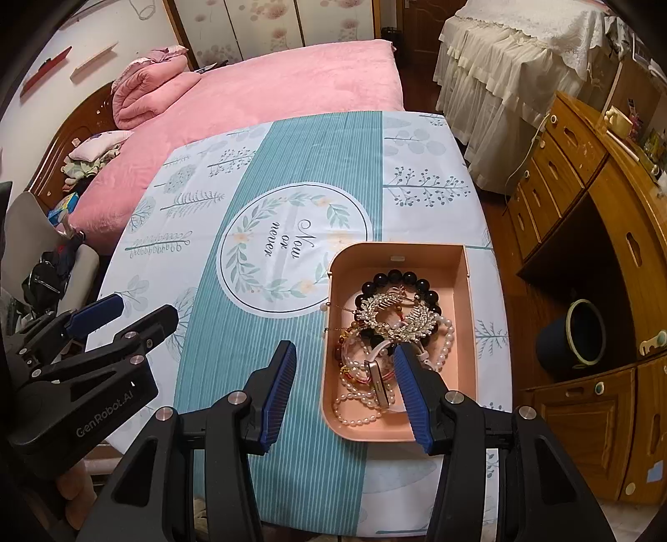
farthest of the tablecloth at [292, 188] and point [419, 384] ... tablecloth at [292, 188]
the pink tray at [469, 325] range from camera (cm) ... 20.7
estimated depth of point [393, 314] (cm) ... 25.8
3D distance between the pink tray at [469, 325] and the tablecloth at [292, 188] (cm) ... 29.9
camera range to point [438, 457] (cm) ... 19.3
point [317, 253] z distance from camera (cm) ... 30.0
point [289, 410] range from camera (cm) ... 22.9
point [241, 462] depth estimate (cm) ... 5.2
